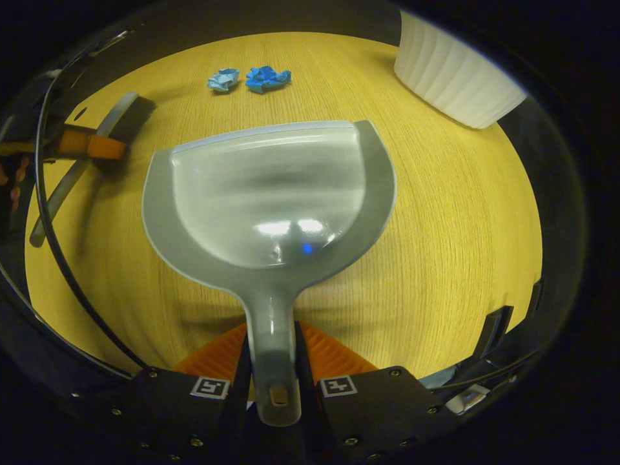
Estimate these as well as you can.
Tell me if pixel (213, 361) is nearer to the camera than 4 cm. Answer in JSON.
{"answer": false}
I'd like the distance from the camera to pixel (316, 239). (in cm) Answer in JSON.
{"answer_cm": 13.9}
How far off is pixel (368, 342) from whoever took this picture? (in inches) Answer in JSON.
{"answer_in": 5.2}
